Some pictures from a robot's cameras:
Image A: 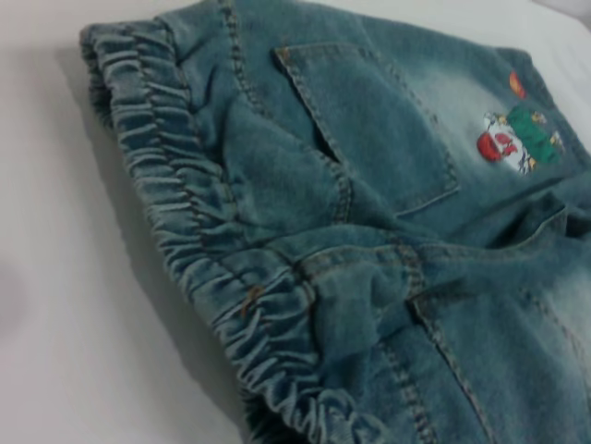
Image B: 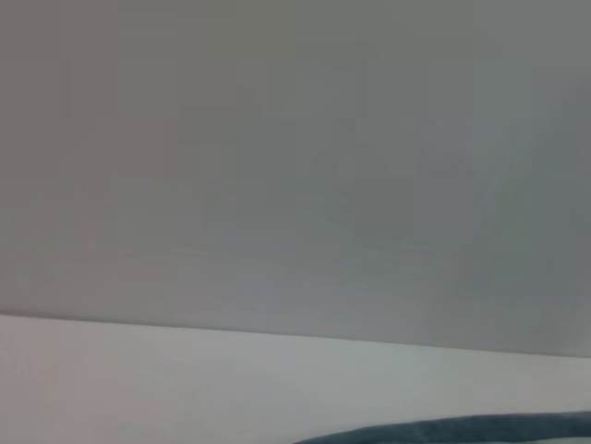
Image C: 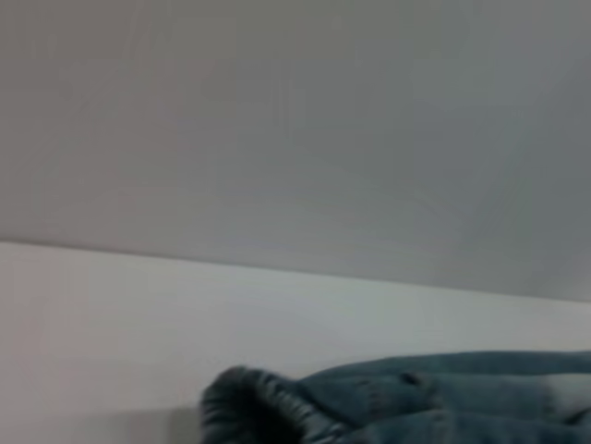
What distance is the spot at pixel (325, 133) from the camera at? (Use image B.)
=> About 12.8 inches.
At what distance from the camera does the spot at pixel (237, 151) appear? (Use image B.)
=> About 12.4 inches.
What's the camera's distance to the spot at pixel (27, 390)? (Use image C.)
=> About 10.3 inches.
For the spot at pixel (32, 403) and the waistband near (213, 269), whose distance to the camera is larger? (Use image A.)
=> The waistband near (213, 269).
